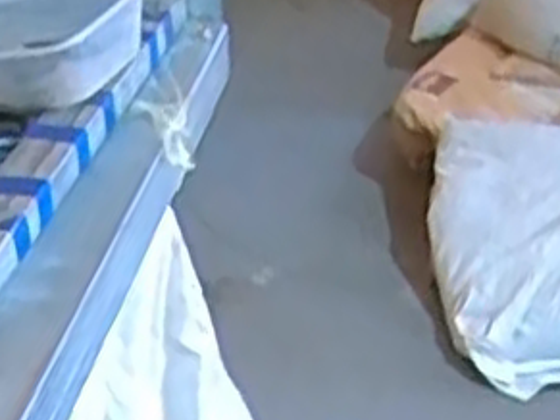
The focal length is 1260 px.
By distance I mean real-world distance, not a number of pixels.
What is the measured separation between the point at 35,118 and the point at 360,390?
122.5 centimetres

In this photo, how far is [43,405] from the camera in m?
0.51

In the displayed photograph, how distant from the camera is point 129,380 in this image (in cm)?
135.3

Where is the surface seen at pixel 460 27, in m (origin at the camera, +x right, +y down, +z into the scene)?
(0.347, -0.349, 2.459)

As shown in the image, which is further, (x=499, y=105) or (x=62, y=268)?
(x=499, y=105)

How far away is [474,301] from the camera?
1.87 m

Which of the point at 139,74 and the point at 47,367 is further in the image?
the point at 139,74

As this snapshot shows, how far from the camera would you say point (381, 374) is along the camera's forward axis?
184.7 cm

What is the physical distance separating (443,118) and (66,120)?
56.76 inches

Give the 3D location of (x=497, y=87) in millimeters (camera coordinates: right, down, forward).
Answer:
(366, -206, 2155)

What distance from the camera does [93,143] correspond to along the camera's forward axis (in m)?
0.67

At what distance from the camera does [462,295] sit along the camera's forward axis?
188.2 cm

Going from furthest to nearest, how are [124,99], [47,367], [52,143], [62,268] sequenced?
[124,99] → [52,143] → [62,268] → [47,367]

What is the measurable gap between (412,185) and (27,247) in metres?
1.59

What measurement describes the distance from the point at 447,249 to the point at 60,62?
52.47 inches

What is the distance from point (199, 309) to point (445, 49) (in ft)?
3.67

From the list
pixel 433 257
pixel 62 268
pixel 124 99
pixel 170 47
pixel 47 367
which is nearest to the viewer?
pixel 47 367

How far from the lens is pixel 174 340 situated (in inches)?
54.23

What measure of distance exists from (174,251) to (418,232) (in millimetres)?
835

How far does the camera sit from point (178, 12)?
0.80 m

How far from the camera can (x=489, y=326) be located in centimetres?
187.5

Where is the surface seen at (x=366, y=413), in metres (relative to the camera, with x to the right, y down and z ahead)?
(0.126, 0.295, 1.829)
